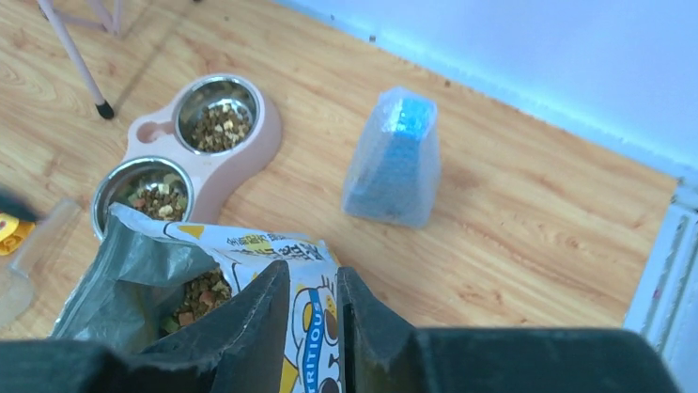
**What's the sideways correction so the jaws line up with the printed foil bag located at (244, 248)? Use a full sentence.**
The lateral offset of the printed foil bag located at (244, 248) from the gripper fingertips is 0.055 meters to the left.

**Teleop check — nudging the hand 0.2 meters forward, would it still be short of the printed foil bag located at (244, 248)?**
No.

